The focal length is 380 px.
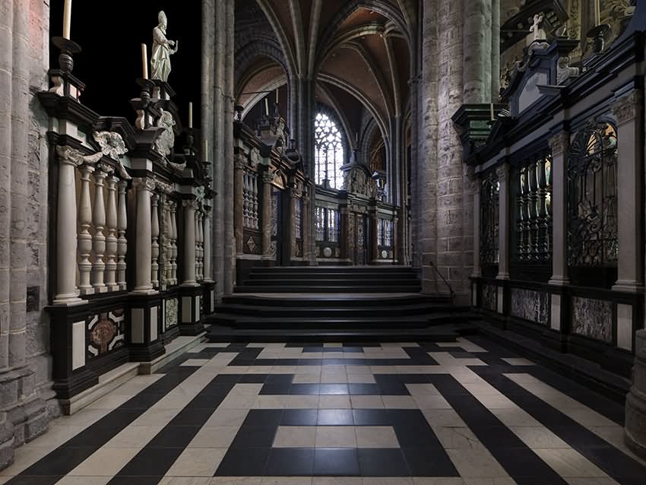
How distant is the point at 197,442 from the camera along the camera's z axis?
2.71m

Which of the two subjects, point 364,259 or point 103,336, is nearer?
point 103,336

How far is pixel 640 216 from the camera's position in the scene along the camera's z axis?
3396mm

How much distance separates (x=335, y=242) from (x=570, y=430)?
1404 cm

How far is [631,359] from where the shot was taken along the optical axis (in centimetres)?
345

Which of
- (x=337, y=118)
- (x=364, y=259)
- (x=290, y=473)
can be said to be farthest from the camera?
(x=337, y=118)

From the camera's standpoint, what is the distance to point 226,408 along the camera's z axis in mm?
3320

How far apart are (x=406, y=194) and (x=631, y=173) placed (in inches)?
734

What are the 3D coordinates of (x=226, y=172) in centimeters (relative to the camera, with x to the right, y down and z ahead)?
(-205, -148, 821)

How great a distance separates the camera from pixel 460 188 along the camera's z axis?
7824 mm

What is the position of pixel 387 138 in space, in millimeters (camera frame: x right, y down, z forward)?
(3861, -6164, 22859)

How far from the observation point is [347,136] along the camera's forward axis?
26828mm

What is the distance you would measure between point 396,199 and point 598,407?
723 inches

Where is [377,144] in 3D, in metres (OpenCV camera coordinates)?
(3.97, -7.13, 28.08)

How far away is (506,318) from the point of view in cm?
613

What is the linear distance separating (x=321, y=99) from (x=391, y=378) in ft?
79.9

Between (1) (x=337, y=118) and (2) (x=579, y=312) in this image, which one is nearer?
(2) (x=579, y=312)

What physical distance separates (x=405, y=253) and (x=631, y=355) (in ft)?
57.4

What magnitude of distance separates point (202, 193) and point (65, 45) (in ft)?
11.0

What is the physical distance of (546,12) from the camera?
30.2ft

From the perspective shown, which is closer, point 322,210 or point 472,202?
point 472,202

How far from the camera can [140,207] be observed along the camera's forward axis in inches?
174

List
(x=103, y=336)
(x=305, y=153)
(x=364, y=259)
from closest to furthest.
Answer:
(x=103, y=336) < (x=305, y=153) < (x=364, y=259)
